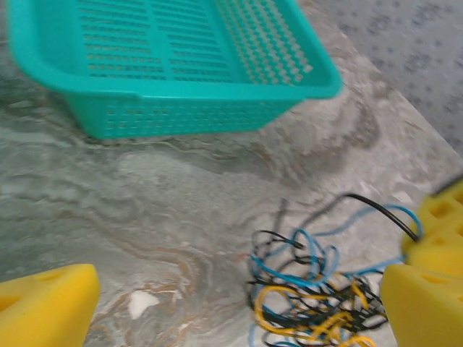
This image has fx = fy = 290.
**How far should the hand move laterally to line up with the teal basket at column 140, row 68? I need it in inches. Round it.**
left 4 in

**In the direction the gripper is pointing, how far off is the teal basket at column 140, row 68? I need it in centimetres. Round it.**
~27 cm

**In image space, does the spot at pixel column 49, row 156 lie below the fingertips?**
no

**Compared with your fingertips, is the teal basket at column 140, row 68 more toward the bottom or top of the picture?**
top

